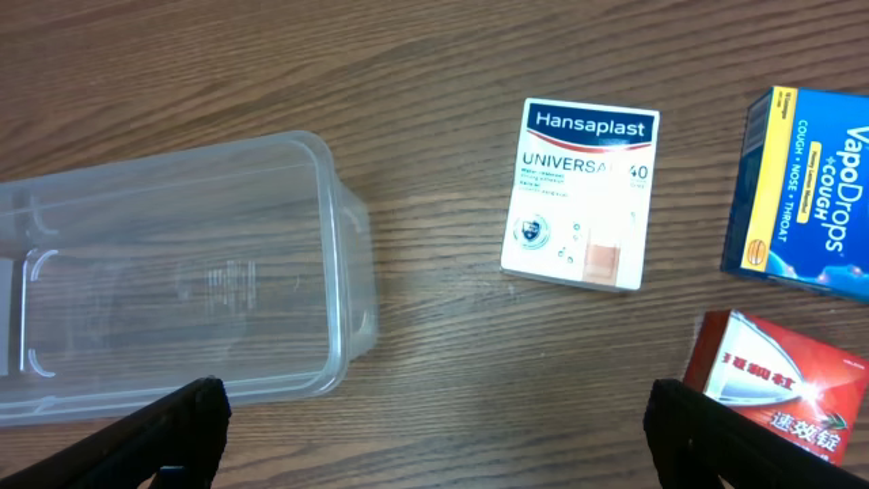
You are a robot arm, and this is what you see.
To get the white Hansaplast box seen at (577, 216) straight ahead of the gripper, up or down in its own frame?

To aim directly at the white Hansaplast box seen at (577, 216), the end effector must shift, in its own frame, down.

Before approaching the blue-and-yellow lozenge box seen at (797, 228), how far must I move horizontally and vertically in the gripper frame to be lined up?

Shift 204 millimeters to the right and 23 millimeters down.

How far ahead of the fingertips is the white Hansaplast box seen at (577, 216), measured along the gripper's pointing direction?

169 millimeters in the pointing direction.

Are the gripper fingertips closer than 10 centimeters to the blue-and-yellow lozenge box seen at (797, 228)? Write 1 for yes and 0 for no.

0

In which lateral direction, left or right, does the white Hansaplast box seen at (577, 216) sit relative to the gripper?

That's right.

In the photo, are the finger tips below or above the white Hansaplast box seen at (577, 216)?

The finger tips appear below the white Hansaplast box seen at (577, 216) in the photo.

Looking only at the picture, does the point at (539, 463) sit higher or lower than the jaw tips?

In the picture, the point at (539, 463) appears lower than the jaw tips.

